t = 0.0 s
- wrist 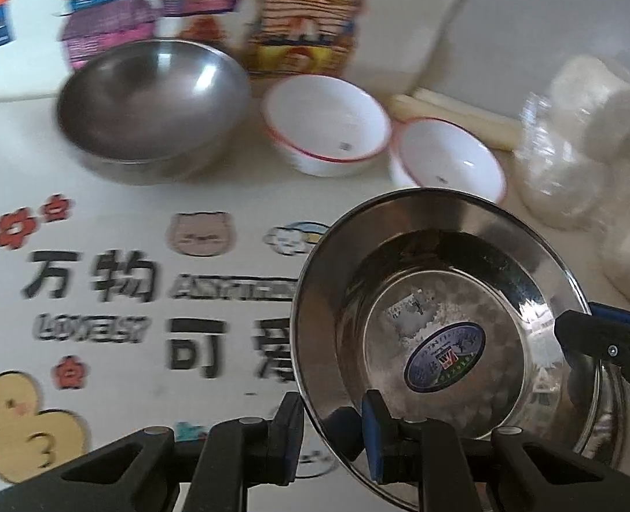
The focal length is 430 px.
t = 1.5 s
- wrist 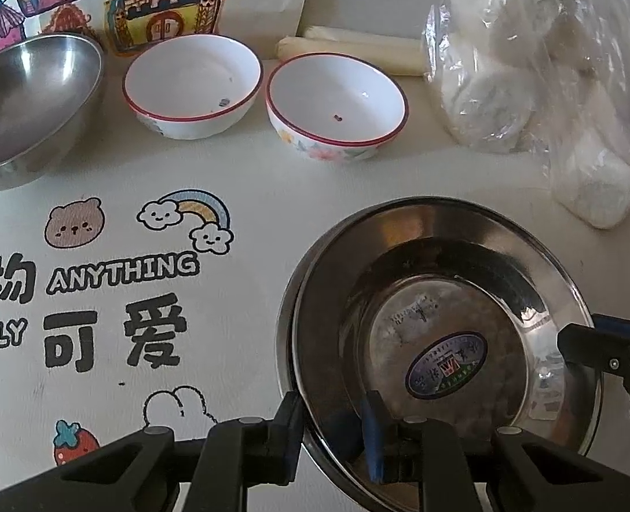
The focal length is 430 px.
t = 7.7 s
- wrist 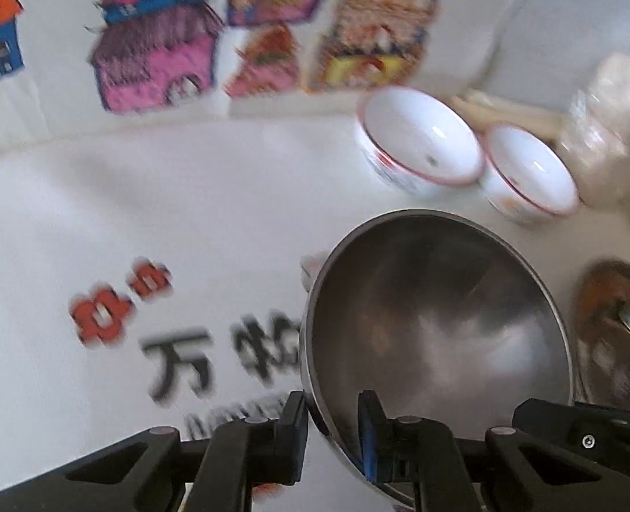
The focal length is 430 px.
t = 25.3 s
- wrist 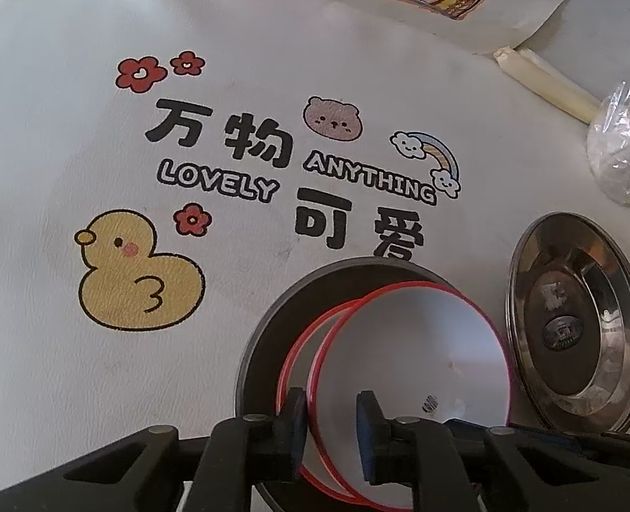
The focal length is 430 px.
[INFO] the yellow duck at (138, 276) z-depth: 20 cm
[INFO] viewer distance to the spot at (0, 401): 16 cm
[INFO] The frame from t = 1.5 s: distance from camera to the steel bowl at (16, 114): 23 cm
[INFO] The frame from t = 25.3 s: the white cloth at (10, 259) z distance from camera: 18 cm
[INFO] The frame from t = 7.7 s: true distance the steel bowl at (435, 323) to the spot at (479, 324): 2 cm
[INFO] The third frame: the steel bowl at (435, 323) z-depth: 18 cm
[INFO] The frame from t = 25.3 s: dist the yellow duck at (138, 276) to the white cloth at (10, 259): 7 cm
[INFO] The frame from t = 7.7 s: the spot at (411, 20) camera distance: 26 cm
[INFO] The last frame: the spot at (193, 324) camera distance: 21 cm
